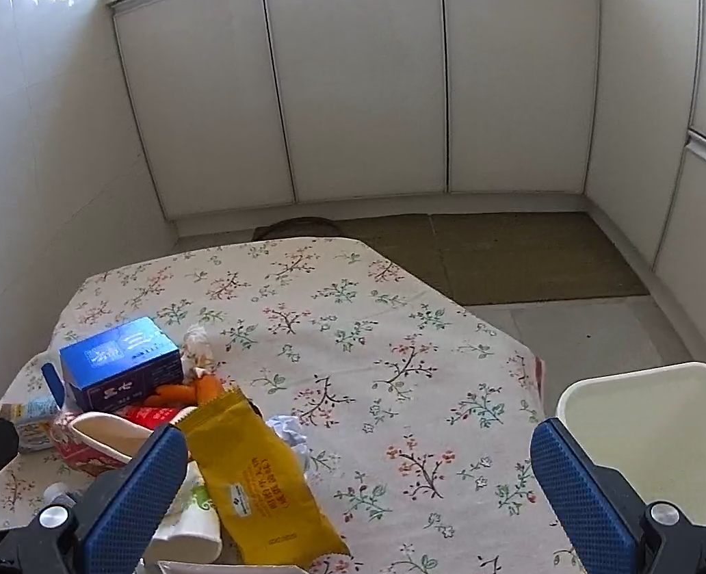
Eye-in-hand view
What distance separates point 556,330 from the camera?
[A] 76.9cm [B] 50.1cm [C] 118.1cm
[A] 76.9cm
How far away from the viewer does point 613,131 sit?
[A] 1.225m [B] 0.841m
[B] 0.841m
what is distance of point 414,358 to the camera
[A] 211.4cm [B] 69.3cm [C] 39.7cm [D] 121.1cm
[C] 39.7cm
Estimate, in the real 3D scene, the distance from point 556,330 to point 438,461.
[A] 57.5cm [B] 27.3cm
[A] 57.5cm
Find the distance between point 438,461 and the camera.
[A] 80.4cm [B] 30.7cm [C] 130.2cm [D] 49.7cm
[B] 30.7cm
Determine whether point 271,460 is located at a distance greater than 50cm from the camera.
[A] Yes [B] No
[B] No
